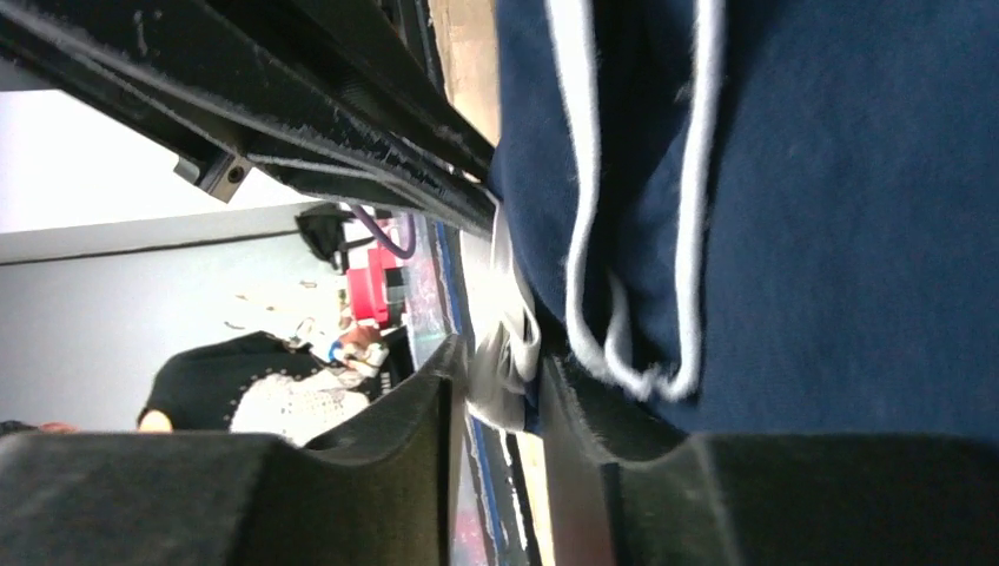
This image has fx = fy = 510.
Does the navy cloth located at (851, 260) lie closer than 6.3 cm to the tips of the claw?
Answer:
No.
